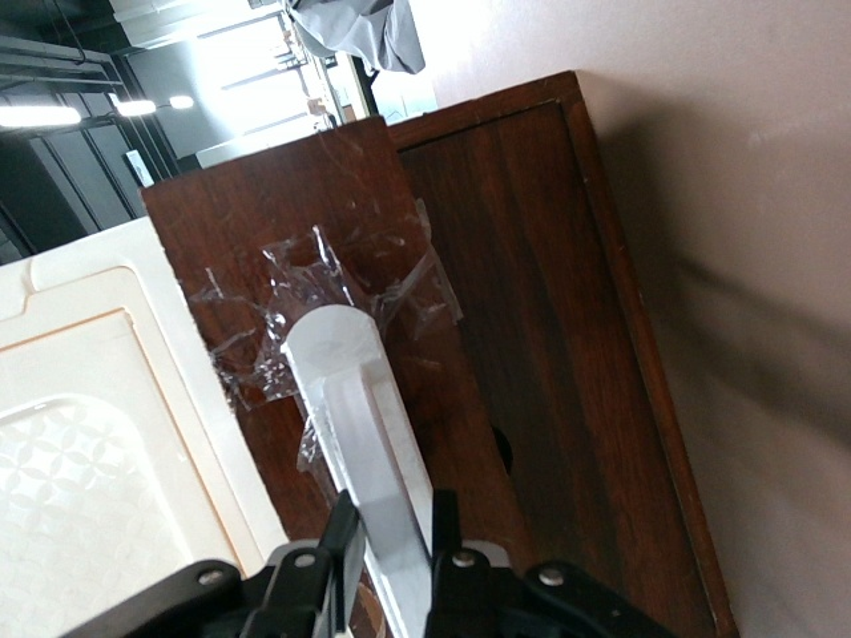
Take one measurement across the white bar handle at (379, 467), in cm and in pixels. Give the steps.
Real size ≈ 9.0 cm
Edges: (318, 308), (427, 593)
Size in pixels = √((427 − 318)² + (593 − 308)²) = 305 px
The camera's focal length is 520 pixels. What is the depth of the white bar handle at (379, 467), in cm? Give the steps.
Distance = focal length × real size / size in pixels = 520 × 9.0 / 305 = 15.3 cm
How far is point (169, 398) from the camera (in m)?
0.268
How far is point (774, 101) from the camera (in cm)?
15.8
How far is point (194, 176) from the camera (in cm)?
15.9
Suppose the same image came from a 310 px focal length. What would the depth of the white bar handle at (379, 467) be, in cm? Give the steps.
Distance = focal length × real size / size in pixels = 310 × 9.0 / 305 = 9.1 cm
